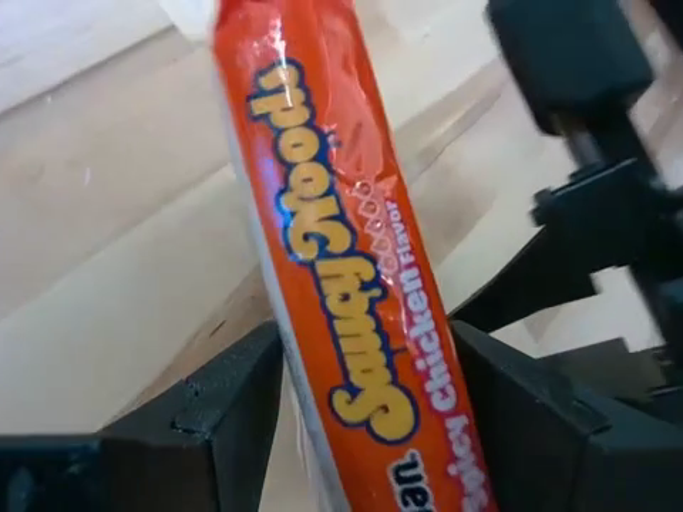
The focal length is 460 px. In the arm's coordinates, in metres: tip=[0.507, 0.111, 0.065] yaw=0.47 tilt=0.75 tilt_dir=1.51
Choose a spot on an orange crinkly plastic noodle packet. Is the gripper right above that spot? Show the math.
Orange crinkly plastic noodle packet: at (340, 270)
Spot straight below the gripper: (274, 358)
Offset right in the picture ≈ -0.022 m, ignoring height (the point only appears right of the landing spot because of the viewpoint)
Offset up in the picture ≈ 0.008 m
Picture right, in the arm's axes = (cos(yaw), sin(yaw)) = (cos(0.47), sin(0.47)) = (0.892, 0.453)
Picture up, in the arm's axes = (-sin(yaw), cos(yaw)) = (-0.453, 0.892)
Move = offset right * picture right + offset up * picture up = -0.022 * (0.892, 0.453) + 0.008 * (-0.453, 0.892) = (-0.023, -0.003) m
Goal = tip + move = (0.507, 0.111) + (-0.023, -0.003) = (0.484, 0.108) m
Length of the move = sqrt((-0.023)^2 + (-0.003)^2) = 0.023 m
Lined up (within 0.02 m)? 0.023 >= 0.02, so no
